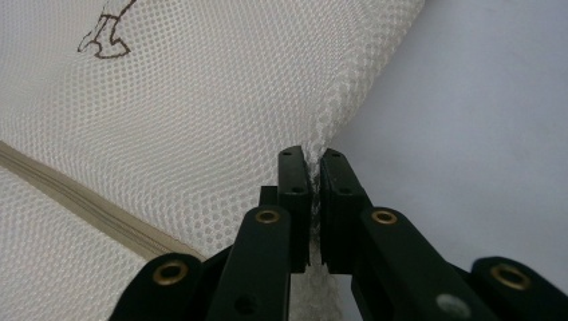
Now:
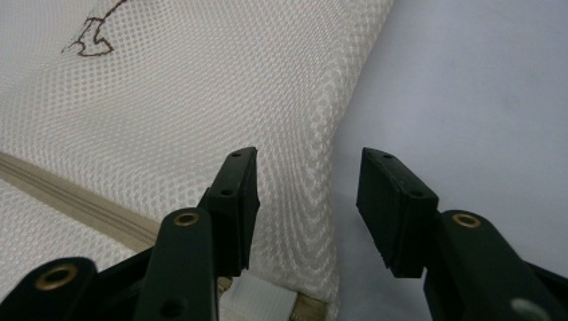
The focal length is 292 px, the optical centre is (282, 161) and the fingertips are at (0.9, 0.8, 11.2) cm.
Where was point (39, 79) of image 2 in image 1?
[60, 82]
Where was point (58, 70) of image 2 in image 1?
[77, 73]
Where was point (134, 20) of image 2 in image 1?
[150, 18]
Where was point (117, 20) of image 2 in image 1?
[132, 19]
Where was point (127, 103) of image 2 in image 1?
[146, 110]
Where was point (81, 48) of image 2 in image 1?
[97, 49]
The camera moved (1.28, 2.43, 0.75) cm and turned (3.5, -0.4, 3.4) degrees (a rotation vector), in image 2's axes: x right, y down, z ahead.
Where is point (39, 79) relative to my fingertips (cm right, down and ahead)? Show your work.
In image 1: (60, 82)
Lens distortion: small
Without the rotation = (60, 82) rotated by (-3.5, 0.4, -3.4) degrees = (62, 114)
Parallax in y = 114 - 79 = 35 px
Pixels from centre = 114 - 161 = -47 px
Depth = (focal length * move down - pixels from centre * move ahead) / parallax = (292 * 2.43 - (-47) * 0.75) / 35 = (709.56 - (-35.25)) / 35 = 744.81 / 35 = 21.3 cm
Right of the camera ≈ -18.0 cm
Down from the camera ≈ -6.1 cm
Offset = (right, down, depth) - fingertips = (-18.0, -6.1, 21.3) - (0.9, 0.8, 11.2) = (-18.9, -6.9, 10.1) cm
If I closed now, would that point be between the fingertips? no
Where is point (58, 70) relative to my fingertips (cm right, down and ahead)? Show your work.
In image 1: (77, 73)
Lens distortion: small
Without the rotation = (77, 73) rotated by (-3.5, 0.4, -3.4) degrees = (79, 104)
Parallax in y = 104 - 70 = 34 px
Pixels from centre = 104 - 161 = -57 px
Depth = (focal length * move down - pixels from centre * move ahead) / parallax = (292 * 2.43 - (-57) * 0.75) / 34 = (709.56 - (-42.75)) / 34 = 752.31 / 34 = 22.1 cm
Right of the camera ≈ -17.2 cm
Down from the camera ≈ -7.0 cm
Offset = (right, down, depth) - fingertips = (-17.2, -7.0, 22.1) - (0.9, 0.8, 11.2) = (-18.1, -7.8, 10.9) cm
If I closed now, would that point be between the fingertips? no
